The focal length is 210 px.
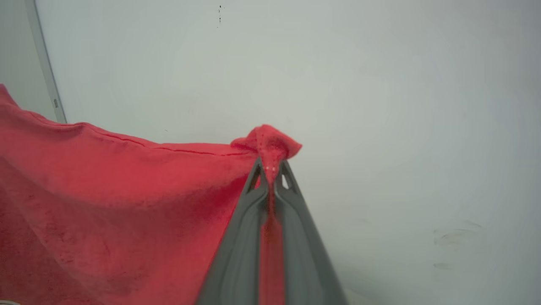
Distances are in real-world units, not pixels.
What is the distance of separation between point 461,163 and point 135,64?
90.2 centimetres

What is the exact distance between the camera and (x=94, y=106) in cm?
79.9

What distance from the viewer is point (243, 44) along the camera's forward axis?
500mm

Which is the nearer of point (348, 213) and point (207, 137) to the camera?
point (348, 213)

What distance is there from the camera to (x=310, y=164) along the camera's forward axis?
1.773 feet

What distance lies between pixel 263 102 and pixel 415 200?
432mm

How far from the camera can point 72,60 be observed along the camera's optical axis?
0.75 metres

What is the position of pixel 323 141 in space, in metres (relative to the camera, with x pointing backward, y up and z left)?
(-0.507, 0.024, -0.134)

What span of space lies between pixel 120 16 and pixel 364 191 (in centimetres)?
85.5

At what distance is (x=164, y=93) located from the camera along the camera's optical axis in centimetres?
64.0

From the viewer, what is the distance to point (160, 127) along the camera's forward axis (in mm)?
697

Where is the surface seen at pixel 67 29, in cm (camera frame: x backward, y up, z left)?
(-70.5, 43.6, 72.2)

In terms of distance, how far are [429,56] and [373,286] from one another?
61.2 centimetres

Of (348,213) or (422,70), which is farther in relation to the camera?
(348,213)

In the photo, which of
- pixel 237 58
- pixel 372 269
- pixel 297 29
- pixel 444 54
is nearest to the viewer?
pixel 444 54

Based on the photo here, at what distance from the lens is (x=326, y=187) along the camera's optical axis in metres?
0.55

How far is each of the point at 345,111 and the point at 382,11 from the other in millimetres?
200

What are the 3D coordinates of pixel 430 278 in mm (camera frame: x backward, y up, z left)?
(-521, -335, -426)

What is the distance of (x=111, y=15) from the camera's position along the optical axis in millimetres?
613

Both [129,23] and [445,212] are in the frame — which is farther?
[129,23]

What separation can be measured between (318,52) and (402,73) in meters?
0.17

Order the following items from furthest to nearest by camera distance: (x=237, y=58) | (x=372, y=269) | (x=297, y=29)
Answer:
1. (x=372, y=269)
2. (x=237, y=58)
3. (x=297, y=29)

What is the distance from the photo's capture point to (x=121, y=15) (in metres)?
0.60
